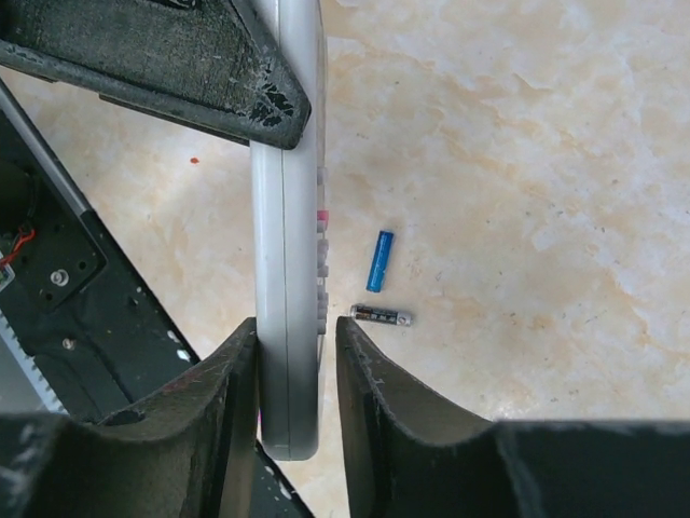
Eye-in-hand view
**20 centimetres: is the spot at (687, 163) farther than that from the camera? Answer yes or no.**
yes

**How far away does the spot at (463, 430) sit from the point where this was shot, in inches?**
about 3 inches

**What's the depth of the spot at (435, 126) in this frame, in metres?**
about 0.33 metres

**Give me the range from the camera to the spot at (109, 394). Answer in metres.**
about 0.35 metres

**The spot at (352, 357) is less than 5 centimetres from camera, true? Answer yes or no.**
no

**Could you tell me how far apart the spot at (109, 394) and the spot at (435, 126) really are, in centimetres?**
about 32 centimetres

